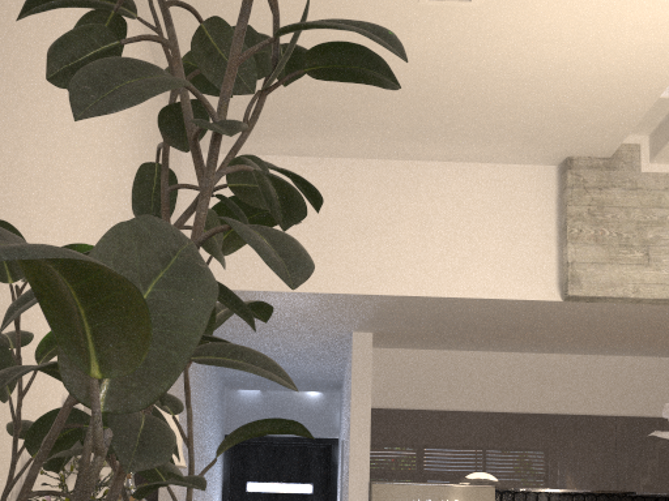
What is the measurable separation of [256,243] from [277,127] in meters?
5.19

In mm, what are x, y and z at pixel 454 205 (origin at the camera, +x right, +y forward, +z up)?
(703, 6838, 262)

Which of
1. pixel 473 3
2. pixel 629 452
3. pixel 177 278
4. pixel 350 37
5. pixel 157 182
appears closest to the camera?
pixel 177 278

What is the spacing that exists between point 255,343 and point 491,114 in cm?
309

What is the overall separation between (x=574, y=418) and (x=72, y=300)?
751cm

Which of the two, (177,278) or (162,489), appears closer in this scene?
(177,278)

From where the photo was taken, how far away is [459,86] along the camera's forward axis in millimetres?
5783

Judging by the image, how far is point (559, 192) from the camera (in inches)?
271

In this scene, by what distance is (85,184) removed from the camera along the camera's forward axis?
399cm

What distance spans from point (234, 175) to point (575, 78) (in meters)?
4.10

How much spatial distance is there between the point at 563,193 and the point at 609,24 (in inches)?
73.3

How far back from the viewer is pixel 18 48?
3.07m

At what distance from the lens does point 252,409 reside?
11.1 metres

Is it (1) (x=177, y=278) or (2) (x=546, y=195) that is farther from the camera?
(2) (x=546, y=195)

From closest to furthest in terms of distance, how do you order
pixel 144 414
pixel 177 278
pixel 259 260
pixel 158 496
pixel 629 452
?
pixel 177 278 < pixel 144 414 < pixel 158 496 < pixel 259 260 < pixel 629 452

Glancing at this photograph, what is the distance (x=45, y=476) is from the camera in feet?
11.4

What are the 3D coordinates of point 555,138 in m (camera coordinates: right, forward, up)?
(1.23, 6.47, 0.62)

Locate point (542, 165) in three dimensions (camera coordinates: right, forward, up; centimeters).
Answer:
(124, 691, 50)

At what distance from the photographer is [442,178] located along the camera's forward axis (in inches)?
271

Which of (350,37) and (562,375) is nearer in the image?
(350,37)

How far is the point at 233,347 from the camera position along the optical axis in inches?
57.6

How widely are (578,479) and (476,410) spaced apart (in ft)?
2.96

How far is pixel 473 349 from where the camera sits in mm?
8439
